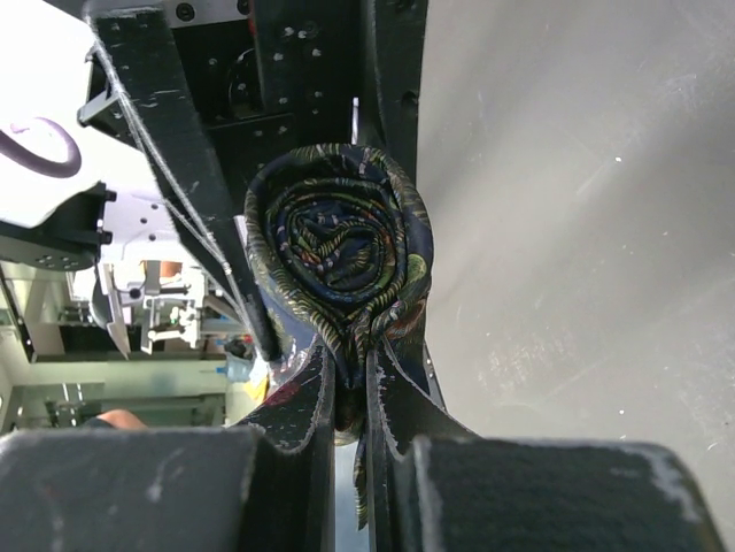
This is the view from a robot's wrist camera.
| the point at (234, 105) observed depth (cm) | 17.7 |
| which nearer the point at (157, 147) or the point at (650, 52) | point at (157, 147) |
| the point at (98, 114) z distance from camera (cm) | 25.7 |
| farther of the point at (505, 152) and the point at (633, 269) | point at (505, 152) |
| camera depth of the point at (435, 201) (cm) | 51.2 |
| measured distance the point at (98, 114) to the point at (157, 147) (cm) | 15.3 |
